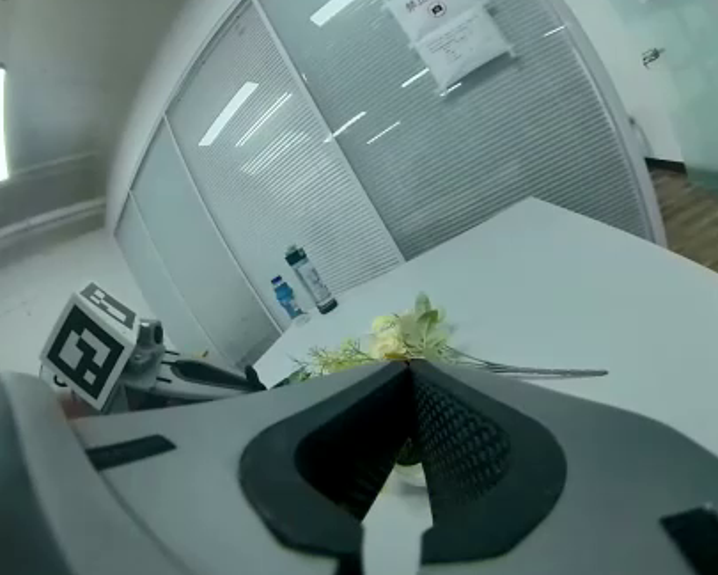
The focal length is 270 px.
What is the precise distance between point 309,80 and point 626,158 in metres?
1.462

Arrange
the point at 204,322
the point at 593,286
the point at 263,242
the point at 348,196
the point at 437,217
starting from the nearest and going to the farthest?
1. the point at 593,286
2. the point at 437,217
3. the point at 348,196
4. the point at 263,242
5. the point at 204,322

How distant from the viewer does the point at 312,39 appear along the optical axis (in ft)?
3.072

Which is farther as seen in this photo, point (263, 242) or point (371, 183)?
point (263, 242)

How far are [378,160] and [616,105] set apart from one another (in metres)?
1.026

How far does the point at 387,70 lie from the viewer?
879mm

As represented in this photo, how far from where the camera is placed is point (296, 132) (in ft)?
3.926

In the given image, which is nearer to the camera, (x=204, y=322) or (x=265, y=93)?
(x=265, y=93)

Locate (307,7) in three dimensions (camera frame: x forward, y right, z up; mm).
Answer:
(863, -323, 1294)

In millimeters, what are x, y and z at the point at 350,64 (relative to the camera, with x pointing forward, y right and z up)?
(930, -80, 962)

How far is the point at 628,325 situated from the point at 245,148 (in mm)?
1739

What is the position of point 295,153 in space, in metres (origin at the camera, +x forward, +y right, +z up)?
(1.258, -0.348, 0.665)

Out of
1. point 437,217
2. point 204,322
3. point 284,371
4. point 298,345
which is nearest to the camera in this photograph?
point 284,371

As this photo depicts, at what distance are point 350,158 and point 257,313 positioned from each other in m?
1.360

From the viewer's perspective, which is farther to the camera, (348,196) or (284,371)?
(348,196)

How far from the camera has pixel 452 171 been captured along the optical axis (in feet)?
3.196

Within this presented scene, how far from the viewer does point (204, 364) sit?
0.933ft

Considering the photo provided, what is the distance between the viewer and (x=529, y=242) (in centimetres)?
47.3

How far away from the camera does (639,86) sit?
3.167 ft

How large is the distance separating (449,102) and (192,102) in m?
1.712

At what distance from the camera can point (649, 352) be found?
0.154 m

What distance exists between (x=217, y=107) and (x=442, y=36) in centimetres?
138.8

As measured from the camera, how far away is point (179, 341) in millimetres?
3137
